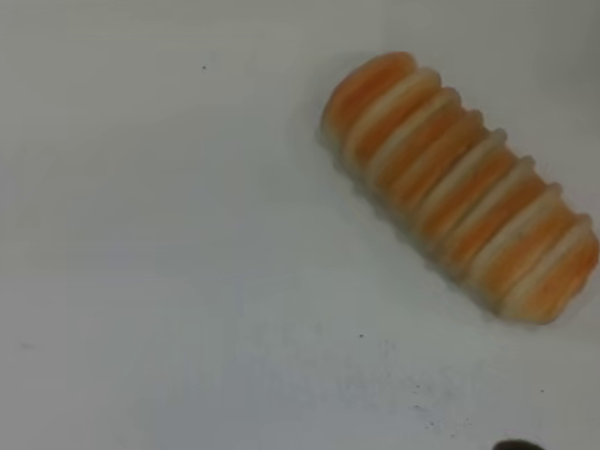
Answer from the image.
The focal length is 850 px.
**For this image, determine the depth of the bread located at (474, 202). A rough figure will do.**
I'd say 35 centimetres.

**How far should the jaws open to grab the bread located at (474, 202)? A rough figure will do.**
I'd say 5 centimetres.

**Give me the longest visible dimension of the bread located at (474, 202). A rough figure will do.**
13 centimetres, roughly.

